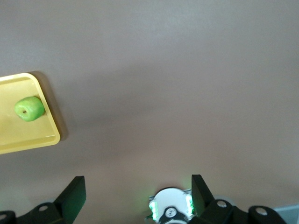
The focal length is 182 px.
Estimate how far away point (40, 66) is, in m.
0.583
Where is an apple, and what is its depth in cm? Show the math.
Position in the image: (29, 108)
Endpoints: (23, 98), (34, 119)
Size in pixels = sqrt((34 - 23)^2 + (119 - 98)^2) = 24 px
Actual size: about 7.6 cm
Depth = focal length * actual size / size in pixels = 182 * 7.6 / 24 = 57.6 cm
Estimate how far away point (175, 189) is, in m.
0.766
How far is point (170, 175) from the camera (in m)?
0.747
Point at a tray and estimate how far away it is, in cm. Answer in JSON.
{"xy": [28, 138], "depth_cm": 67.3}
